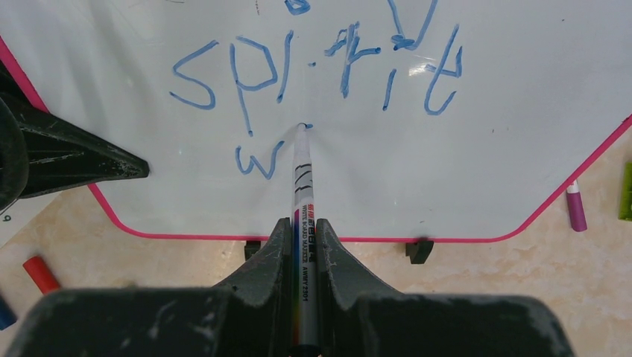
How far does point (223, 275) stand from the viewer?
0.985 feet

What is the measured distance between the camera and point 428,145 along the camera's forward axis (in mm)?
203

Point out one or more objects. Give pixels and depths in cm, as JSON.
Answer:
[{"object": "whiteboard", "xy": [484, 149], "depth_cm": 20.7}, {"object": "white blue-ink marker", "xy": [300, 178], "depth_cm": 15.8}]

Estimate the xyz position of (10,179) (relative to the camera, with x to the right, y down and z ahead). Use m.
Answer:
(-0.138, -0.001, 0.144)

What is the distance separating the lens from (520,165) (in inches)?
8.60

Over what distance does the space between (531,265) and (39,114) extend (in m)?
0.43

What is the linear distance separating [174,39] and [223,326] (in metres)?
0.15

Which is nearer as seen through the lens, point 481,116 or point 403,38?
point 403,38

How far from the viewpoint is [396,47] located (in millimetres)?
155

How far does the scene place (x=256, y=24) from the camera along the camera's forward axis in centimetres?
14.4

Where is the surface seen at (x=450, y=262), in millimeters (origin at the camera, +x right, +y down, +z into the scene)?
(135, 83, 325)

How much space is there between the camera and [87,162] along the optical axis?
194 millimetres

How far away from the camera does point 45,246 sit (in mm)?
280

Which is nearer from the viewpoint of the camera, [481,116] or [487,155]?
[481,116]

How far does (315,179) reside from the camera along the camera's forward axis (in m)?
0.23

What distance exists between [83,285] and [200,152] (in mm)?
193

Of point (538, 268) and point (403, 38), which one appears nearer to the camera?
point (403, 38)

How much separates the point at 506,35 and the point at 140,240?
31.1 cm
